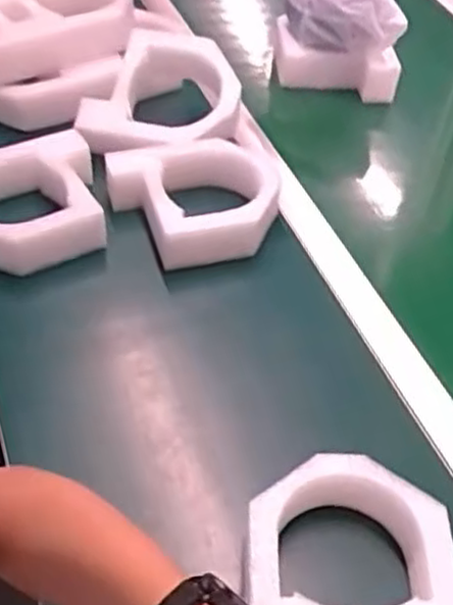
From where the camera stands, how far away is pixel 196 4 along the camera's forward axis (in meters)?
1.207

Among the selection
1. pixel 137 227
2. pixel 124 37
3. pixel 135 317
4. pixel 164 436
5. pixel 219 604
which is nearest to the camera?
pixel 219 604

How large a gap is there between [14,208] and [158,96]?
225 mm

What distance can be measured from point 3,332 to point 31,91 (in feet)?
1.009

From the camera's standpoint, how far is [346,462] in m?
0.564

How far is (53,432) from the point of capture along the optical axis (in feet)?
2.228

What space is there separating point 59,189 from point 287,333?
0.270 meters

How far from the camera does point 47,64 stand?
86.3 centimetres

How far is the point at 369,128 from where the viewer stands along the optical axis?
3.437 ft

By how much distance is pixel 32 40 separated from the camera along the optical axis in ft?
2.828

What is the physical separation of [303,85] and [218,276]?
40.4cm

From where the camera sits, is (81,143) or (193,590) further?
(81,143)

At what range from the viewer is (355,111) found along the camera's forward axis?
1039 millimetres

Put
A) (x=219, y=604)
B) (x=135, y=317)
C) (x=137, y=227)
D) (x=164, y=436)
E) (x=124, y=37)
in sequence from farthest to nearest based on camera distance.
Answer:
(x=124, y=37), (x=137, y=227), (x=135, y=317), (x=164, y=436), (x=219, y=604)

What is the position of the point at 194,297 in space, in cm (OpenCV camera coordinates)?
(-3.1, -0.4, 72.7)

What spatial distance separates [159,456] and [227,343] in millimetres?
146

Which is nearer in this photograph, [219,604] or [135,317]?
[219,604]

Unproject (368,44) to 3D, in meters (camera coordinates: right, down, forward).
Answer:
(0.171, -0.310, 0.960)

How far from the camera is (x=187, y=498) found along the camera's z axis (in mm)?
590

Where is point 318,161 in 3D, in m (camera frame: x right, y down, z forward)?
(0.130, -0.197, 1.104)

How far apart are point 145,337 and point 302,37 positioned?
1.632 feet

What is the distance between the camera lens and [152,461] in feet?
1.984

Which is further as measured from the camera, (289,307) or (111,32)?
(111,32)
